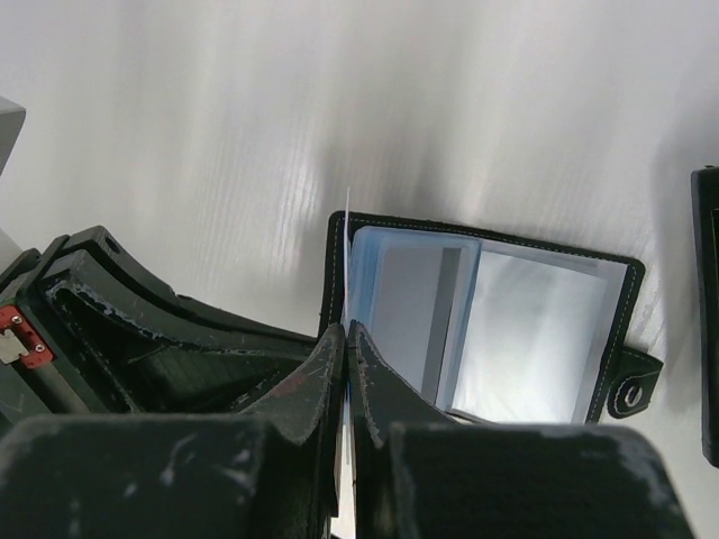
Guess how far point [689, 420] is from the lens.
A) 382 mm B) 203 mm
B
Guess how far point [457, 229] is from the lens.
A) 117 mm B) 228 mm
B
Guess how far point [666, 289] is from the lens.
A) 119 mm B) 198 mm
B
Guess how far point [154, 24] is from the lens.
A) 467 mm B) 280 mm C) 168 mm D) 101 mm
B
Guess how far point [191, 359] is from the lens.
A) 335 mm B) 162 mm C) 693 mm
B
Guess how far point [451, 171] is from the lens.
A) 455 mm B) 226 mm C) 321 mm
B
